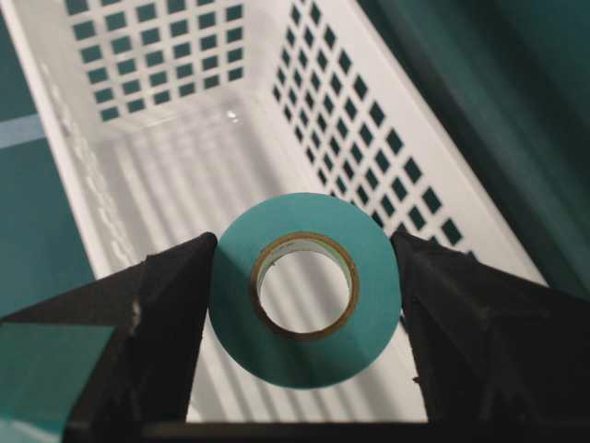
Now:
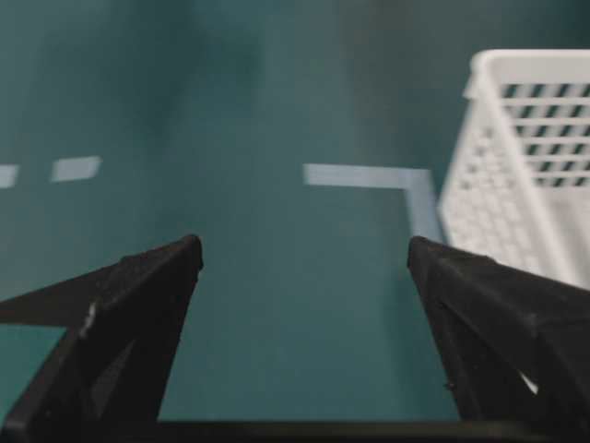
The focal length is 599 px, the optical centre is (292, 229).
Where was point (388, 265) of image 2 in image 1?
[41, 232]
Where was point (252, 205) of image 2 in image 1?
out of view
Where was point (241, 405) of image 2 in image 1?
out of view
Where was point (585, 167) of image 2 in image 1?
[232, 57]
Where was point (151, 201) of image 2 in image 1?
out of view
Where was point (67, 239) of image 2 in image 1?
out of view
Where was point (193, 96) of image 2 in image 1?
out of view
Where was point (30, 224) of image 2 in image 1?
out of view
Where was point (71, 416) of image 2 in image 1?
on the gripper
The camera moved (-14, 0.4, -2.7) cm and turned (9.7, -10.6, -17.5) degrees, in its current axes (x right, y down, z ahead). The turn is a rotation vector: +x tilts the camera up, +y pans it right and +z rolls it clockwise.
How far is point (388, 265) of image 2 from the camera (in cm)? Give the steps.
In image 1: (41, 232)
Lens distortion: small
With the camera's turn undone = (41, 232) rotated by (-9.7, 10.6, 17.5) degrees = (156, 274)
Disparity in x = 156 − 388 = -232 px
Pixels from centre = 156 − 292 = -136 px
Depth = (focal length × move right − pixels from centre × move ahead) / disparity = (599 × (-14) − (-136) × (-2.7)) / (-232) = (-8386 − 367.2) / (-232) = -8753.2 / (-232) = 37.7 cm
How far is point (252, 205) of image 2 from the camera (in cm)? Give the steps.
In image 1: out of view, so can't triangulate
Depth ≈ 39.4 cm
